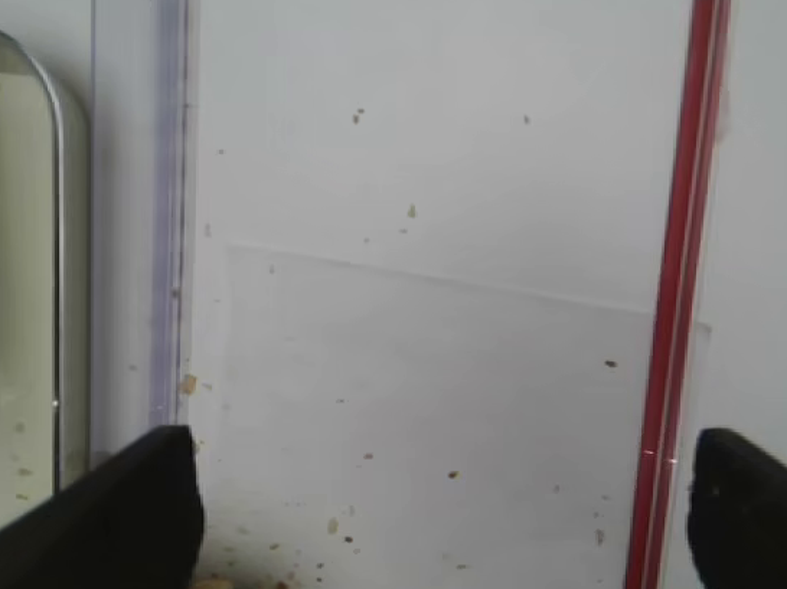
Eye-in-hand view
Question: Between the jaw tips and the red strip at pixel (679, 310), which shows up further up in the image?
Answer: the red strip at pixel (679, 310)

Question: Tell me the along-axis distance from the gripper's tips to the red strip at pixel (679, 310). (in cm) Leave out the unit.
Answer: 10.1

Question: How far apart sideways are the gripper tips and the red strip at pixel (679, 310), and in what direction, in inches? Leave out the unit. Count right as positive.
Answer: +2.9

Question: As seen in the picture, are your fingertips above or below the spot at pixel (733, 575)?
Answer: above

